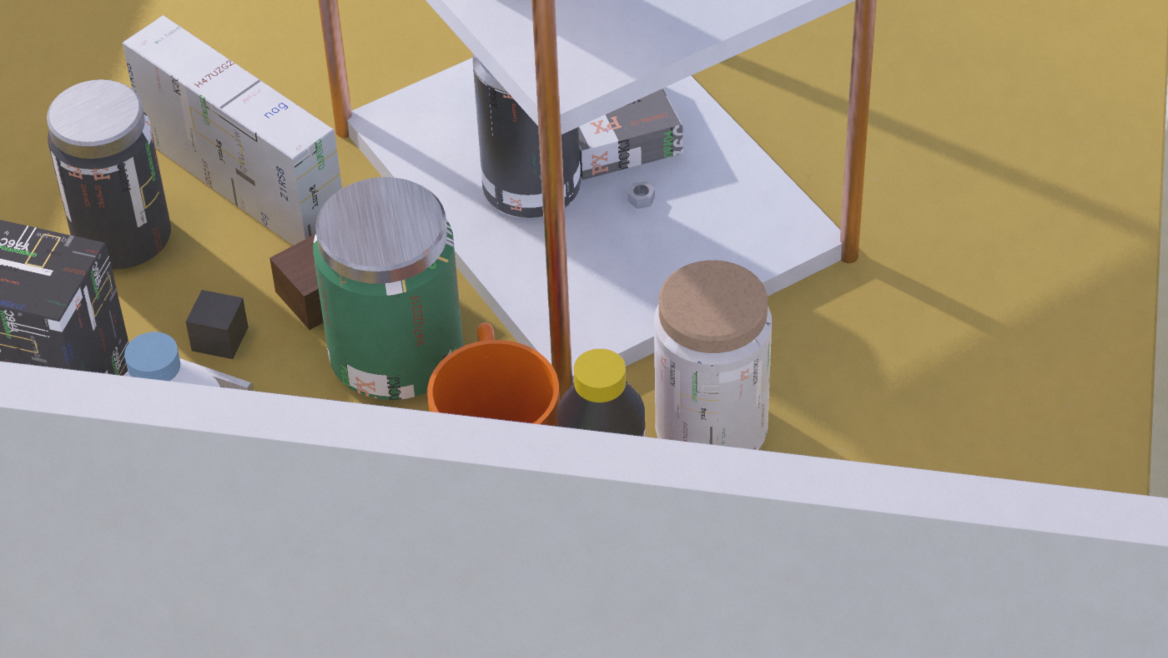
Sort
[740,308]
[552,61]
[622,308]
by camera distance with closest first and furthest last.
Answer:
1. [552,61]
2. [740,308]
3. [622,308]

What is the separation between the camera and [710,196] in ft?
5.90

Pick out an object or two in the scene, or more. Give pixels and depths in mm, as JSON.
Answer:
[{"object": "nut", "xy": [641, 189], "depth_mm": 1800}]

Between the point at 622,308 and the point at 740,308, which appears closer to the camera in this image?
the point at 740,308

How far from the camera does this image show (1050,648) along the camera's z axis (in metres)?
0.93

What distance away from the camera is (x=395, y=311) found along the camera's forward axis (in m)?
1.64

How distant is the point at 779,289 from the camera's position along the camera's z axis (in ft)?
5.78

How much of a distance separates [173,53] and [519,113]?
25.1 centimetres

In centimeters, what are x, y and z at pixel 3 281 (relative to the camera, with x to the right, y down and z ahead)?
(-33.6, -2.7, 156.1)

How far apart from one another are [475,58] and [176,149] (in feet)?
0.81

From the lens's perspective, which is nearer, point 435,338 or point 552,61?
point 552,61

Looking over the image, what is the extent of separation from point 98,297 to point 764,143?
0.50m

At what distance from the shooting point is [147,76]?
180.8cm

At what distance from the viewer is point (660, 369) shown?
161.9 cm

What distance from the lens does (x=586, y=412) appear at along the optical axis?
1.56m

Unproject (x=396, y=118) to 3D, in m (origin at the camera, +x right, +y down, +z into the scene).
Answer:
(-0.129, -0.145, 1.857)

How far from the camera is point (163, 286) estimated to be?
5.840 ft

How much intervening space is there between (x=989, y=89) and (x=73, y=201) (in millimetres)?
635
